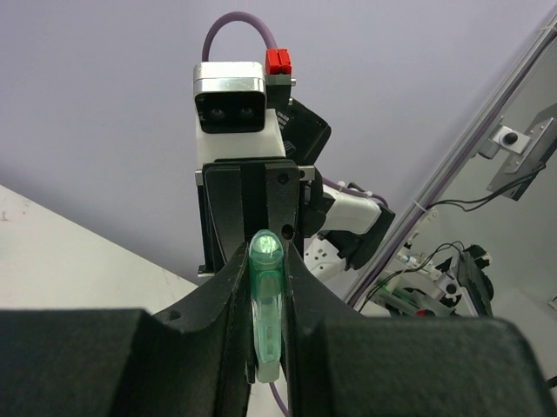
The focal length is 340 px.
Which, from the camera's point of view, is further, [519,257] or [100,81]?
[519,257]

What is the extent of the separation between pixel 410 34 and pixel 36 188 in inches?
34.68

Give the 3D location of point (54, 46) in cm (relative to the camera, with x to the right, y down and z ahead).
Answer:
(-47.0, -33.8, 68.7)

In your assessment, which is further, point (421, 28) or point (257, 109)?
point (421, 28)

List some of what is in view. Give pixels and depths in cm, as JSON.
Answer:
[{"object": "highlighter", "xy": [267, 300], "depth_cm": 13.7}]

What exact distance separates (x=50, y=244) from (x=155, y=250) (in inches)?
8.64

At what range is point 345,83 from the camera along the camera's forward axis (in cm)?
68.4

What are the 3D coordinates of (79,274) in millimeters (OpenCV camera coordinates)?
(-388, 120, 639)

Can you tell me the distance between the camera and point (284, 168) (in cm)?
20.7

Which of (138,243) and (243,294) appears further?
(138,243)

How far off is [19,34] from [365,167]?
2.495ft

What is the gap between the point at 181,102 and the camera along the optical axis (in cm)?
71.4

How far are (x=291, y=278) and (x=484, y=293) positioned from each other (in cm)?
68.8

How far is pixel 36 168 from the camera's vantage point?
2.513 feet

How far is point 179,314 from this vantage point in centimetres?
7.7

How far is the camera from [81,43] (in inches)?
26.88

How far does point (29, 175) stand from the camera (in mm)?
771

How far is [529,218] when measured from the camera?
2.132m
